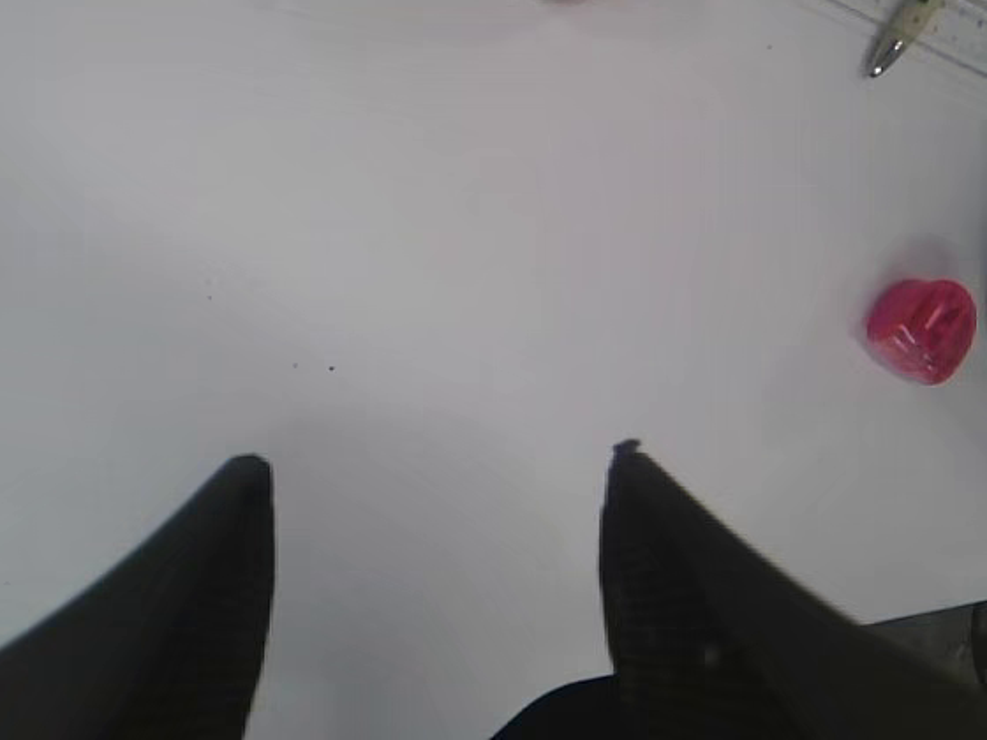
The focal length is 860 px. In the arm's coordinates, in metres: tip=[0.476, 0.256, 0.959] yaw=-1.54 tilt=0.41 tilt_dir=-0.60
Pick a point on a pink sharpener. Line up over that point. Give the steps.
Pink sharpener: pixel (920, 330)
Spot straight below the gripper: (297, 354)
Offset right in the picture ≈ 0.243 m
Offset up in the picture ≈ 0.008 m
Picture right, in the arm's axes = (cos(yaw), sin(yaw)) = (cos(-1.54), sin(-1.54)) = (0.031, -1.000)
Picture up, in the arm's axes = (-sin(yaw), cos(yaw)) = (1.000, 0.031)
Move = offset right * picture right + offset up * picture up = 0.243 * (0.031, -1.000) + 0.008 * (1.000, 0.031) = (0.016, -0.243) m
New position = tip + move = (0.476, 0.256) + (0.016, -0.243) = (0.492, 0.013) m
Distance to move = sqrt(0.016^2 + (-0.243)^2) = 0.244 m
Lined up already (within 0.02 m)? 0.244 >= 0.02, so no
